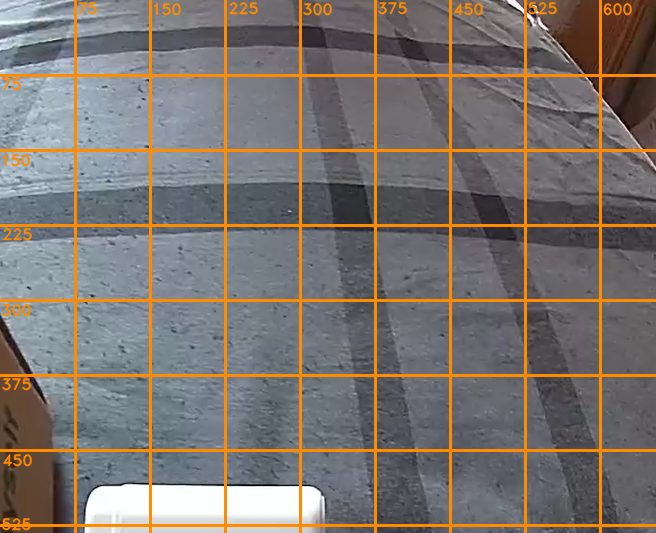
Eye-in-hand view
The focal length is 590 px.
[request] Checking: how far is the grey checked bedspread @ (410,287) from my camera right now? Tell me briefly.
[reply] 39 centimeters, roughly.
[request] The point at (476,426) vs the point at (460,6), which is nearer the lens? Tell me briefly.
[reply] That would be the point at (476,426).
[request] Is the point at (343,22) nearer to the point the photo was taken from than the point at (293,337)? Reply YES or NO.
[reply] NO.
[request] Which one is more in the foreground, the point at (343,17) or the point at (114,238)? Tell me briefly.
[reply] The point at (114,238) is in front.
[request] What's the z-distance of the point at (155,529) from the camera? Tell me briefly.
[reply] Roughly 10 centimeters.
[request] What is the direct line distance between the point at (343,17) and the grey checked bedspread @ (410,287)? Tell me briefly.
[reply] ~45 centimeters
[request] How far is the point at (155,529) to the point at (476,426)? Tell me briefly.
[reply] It comes to 25 centimeters.
